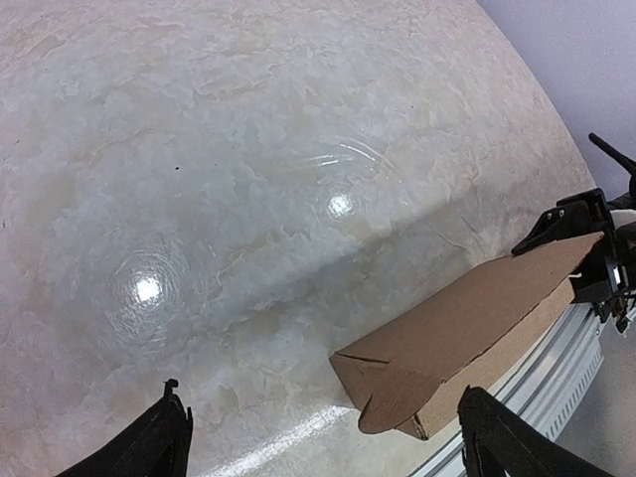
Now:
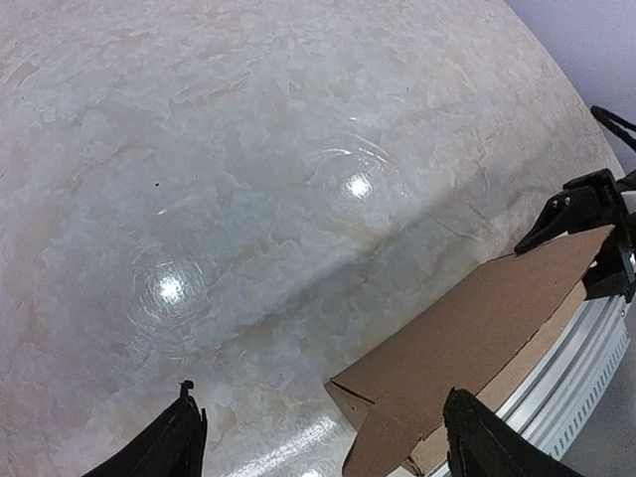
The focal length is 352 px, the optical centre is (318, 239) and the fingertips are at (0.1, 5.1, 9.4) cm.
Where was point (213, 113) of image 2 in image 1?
[234, 108]
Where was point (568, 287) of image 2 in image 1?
[564, 275]
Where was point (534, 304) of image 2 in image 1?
[532, 287]
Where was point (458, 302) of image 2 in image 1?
[458, 291]
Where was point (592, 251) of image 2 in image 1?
[585, 250]
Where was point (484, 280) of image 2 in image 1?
[482, 275]
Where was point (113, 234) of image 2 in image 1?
[130, 210]
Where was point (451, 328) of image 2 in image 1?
[453, 308]
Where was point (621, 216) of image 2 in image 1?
[609, 231]
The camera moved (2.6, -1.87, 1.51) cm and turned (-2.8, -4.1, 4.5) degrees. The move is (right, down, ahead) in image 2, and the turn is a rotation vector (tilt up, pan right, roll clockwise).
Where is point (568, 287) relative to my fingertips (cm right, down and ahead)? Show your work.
Same point in image 1: (564, 275)
Lens distortion: too large to triangulate
Depth ≈ 14.9 cm
Right of the camera ≈ 13.0 cm
Down from the camera ≈ 2.5 cm
From the fingertips = (right, down, depth) − fingertips = (13.0, 2.5, 14.9) − (0.1, 5.1, 9.4) = (12.9, -2.6, 5.5) cm
If I closed now, would that point be between the fingertips? no
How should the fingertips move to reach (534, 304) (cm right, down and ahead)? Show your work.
Same point in image 1: (532, 287)
Lens distortion: too large to triangulate
Depth ≈ 16.1 cm
Right of the camera ≈ 11.5 cm
Down from the camera ≈ 3.5 cm
From the fingertips = (right, down, depth) − fingertips = (11.5, 3.5, 16.1) − (0.1, 5.1, 9.4) = (11.4, -1.6, 6.7) cm
If I closed now, would that point be between the fingertips? no
